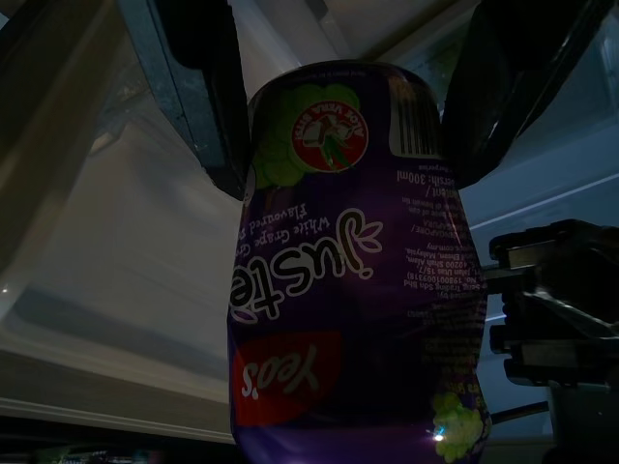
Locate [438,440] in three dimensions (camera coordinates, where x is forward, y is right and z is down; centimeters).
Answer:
(6.4, 2.1, 3.3)

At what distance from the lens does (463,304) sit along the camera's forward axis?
74 mm

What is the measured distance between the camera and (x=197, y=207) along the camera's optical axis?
35.6 centimetres

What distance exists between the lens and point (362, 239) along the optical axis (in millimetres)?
74

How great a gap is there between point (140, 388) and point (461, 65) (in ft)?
0.901

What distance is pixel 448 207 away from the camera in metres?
0.082

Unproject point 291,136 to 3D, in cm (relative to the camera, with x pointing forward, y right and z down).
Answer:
(8.4, -0.5, -2.3)

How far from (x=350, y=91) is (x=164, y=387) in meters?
0.266

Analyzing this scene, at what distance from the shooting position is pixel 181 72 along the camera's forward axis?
0.209 feet

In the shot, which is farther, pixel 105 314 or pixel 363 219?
pixel 105 314

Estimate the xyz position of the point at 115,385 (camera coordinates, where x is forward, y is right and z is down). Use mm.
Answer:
(249, -129, 93)

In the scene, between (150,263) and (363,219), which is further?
(150,263)

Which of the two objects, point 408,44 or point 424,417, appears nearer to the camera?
point 424,417

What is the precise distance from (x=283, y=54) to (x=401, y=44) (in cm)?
36.2

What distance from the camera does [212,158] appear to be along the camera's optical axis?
0.082 m

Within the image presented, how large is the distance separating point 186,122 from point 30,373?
0.213 m

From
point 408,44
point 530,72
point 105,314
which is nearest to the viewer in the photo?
point 530,72

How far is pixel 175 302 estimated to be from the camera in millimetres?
312

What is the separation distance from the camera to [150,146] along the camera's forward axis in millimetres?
319

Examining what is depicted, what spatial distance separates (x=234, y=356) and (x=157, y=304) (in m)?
0.245

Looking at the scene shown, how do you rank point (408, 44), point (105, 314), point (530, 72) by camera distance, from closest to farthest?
1. point (530, 72)
2. point (105, 314)
3. point (408, 44)

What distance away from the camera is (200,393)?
1.005 ft

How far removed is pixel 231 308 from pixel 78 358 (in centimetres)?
20.9
